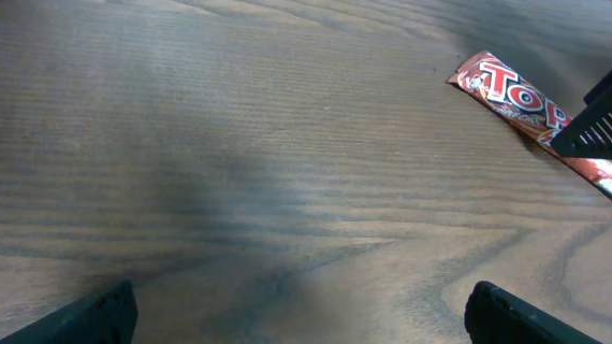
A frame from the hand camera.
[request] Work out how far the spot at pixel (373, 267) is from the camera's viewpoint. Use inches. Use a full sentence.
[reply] Seen from the camera, the spot at pixel (373, 267) lies at a depth of 8.0 in.
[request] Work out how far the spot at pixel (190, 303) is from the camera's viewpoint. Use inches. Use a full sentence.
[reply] Seen from the camera, the spot at pixel (190, 303) lies at a depth of 6.6 in.
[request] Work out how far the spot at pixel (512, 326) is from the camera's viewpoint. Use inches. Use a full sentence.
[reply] Seen from the camera, the spot at pixel (512, 326) lies at a depth of 3.0 in.
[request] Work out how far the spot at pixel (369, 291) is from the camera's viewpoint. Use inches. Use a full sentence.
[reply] Seen from the camera, the spot at pixel (369, 291) lies at a depth of 7.7 in.
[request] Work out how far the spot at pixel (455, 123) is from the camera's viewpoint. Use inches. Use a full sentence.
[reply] Seen from the camera, the spot at pixel (455, 123) lies at a depth of 11.0 in.
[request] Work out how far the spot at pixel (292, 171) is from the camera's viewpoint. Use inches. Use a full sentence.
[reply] Seen from the camera, the spot at pixel (292, 171) lies at a depth of 8.6 in.
